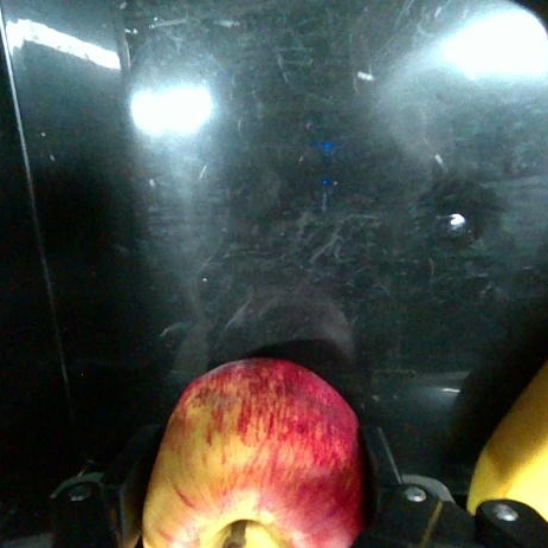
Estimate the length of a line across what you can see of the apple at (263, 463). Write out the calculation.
True size ≈ 5.8 cm
Endpoints: (155, 463), (362, 463)
Size in pixels = 362 - 155 = 207 px
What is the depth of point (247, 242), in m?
0.161
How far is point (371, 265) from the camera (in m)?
0.158
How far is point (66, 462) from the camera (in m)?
0.196
